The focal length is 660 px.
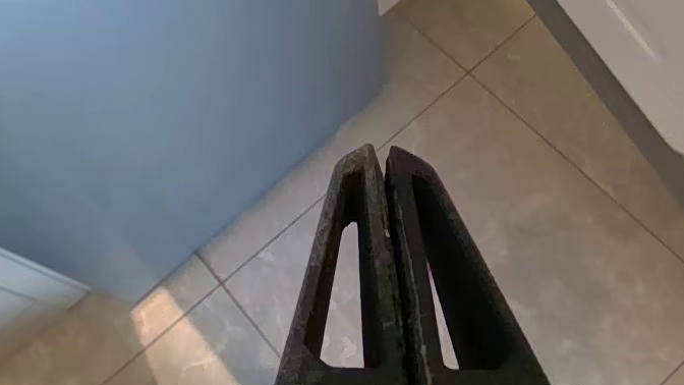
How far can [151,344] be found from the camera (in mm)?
1198

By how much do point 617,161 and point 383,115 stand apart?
44.0 centimetres

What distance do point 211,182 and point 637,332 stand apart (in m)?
0.748

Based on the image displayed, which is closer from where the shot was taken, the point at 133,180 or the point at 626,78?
the point at 626,78

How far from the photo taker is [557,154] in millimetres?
1237

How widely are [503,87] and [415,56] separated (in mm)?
183

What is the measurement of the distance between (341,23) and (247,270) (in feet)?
1.574

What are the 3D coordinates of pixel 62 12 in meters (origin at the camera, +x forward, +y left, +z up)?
(0.625, 0.269, 0.173)

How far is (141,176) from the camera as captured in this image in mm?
906

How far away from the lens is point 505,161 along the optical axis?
1.242m

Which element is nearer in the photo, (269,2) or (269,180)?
(269,2)

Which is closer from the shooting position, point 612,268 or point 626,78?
point 626,78

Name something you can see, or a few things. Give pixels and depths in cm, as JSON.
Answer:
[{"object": "tiled floor", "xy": [588, 309], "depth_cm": 113.9}]

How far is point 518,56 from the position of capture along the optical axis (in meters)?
1.307

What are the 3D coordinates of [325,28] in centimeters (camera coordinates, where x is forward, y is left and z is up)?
(97.9, 2.7, 24.5)

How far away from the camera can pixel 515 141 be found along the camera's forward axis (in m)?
1.252

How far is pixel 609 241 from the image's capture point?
1.173 meters

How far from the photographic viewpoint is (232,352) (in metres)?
1.176
